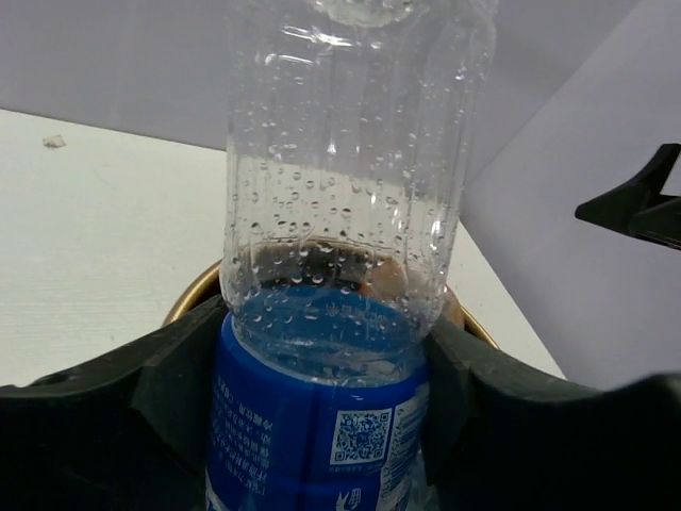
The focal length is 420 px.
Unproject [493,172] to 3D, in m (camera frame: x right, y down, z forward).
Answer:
(0.395, -0.213, 1.023)

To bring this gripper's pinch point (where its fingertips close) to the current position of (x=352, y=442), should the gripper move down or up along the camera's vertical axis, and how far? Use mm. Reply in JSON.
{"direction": "down", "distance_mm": 27}

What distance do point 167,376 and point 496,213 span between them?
3.362 feet

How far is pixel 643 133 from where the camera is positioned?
770mm

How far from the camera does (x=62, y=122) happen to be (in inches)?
23.08

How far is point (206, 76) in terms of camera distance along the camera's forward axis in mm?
618

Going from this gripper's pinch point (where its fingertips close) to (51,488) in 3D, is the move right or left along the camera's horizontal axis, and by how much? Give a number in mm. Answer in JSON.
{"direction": "left", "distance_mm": 36}

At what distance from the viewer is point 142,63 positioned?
0.57m

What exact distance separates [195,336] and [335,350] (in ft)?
0.12

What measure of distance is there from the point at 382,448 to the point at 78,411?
69 millimetres

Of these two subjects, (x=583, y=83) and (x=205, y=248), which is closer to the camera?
(x=205, y=248)

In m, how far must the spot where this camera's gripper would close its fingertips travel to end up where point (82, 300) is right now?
0.39

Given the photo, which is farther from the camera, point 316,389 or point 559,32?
point 559,32

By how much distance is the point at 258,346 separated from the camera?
0.347 ft

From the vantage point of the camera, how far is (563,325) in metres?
0.86

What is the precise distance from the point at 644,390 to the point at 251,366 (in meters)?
0.08

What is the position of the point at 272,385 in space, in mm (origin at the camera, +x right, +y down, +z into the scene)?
(-14, 29, 97)

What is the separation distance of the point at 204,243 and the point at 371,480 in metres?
0.51

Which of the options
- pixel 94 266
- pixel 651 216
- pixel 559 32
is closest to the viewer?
pixel 651 216

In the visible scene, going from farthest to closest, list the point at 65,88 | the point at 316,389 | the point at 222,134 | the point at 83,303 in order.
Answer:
the point at 222,134, the point at 65,88, the point at 83,303, the point at 316,389

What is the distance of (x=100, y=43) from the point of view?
533 millimetres

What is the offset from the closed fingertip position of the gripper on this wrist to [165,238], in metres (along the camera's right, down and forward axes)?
(-0.214, -0.044, 0.399)

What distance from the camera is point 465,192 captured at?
3.571 ft

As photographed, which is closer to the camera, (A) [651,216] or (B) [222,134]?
(A) [651,216]

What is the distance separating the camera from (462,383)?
0.08 m

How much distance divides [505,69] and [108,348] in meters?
0.84

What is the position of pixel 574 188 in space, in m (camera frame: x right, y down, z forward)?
(0.505, -0.147, 0.866)
